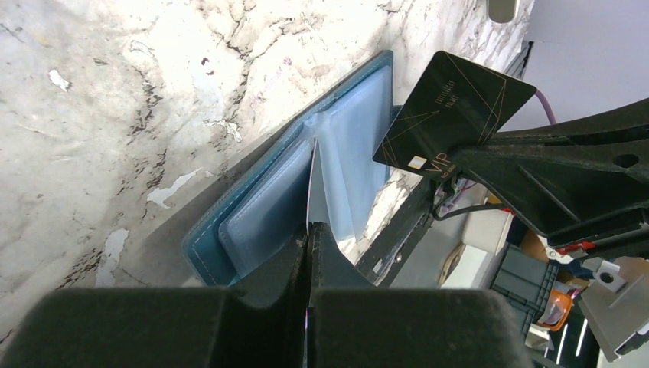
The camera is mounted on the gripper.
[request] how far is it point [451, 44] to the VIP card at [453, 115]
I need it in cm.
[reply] The segment joining point [451, 44] and the VIP card at [453, 115] has a length of 13.7 centimetres.
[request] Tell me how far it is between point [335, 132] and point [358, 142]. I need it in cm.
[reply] Point [335, 132] and point [358, 142] sit about 2.9 centimetres from each other.
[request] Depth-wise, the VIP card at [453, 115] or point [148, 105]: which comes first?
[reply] In the depth comparison of the VIP card at [453, 115] and point [148, 105], the closer one is point [148, 105].
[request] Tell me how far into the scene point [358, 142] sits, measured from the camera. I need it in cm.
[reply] Looking through the camera, point [358, 142] is about 19.0 centimetres away.
